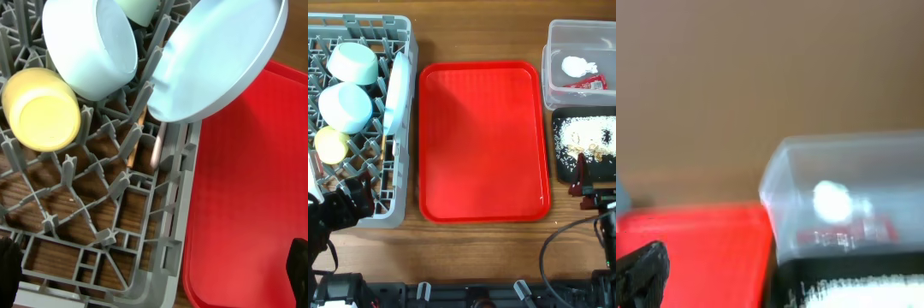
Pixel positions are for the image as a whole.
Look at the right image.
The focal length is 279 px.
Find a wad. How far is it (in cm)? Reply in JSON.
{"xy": [831, 201], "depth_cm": 41.4}
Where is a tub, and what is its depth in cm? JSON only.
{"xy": [907, 172], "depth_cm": 45.9}
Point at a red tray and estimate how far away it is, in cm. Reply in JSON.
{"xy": [694, 239], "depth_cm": 42.1}
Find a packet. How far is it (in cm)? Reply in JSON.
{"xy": [855, 233], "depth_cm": 36.4}
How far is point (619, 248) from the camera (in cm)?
42.2
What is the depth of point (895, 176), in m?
0.47
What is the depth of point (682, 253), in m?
0.40
